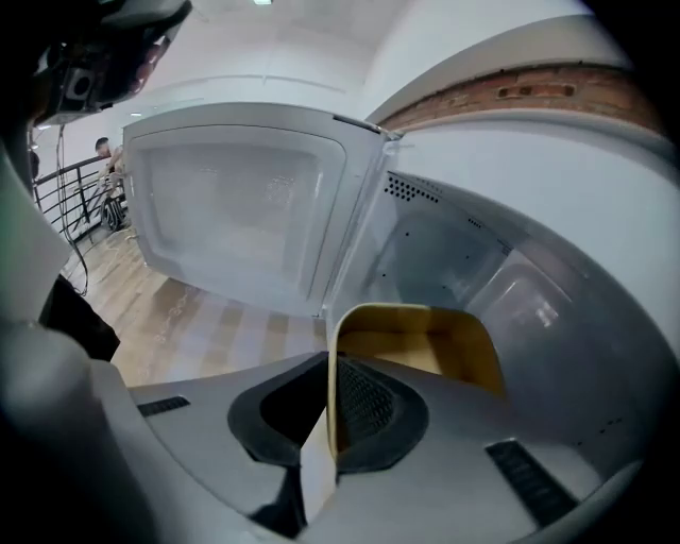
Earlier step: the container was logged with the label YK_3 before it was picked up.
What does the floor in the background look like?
Light brown wood
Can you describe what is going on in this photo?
A gripper is holding a yellow container at the opening of a microwave whose door is swung out. Behind it are white walls with a strip of brick, and a person is near a dark railing on the left.
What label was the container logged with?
YK_3
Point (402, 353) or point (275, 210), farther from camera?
point (275, 210)
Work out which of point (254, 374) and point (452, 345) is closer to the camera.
point (254, 374)
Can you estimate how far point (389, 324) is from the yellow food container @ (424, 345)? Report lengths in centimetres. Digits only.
4.6
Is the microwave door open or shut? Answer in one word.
Open
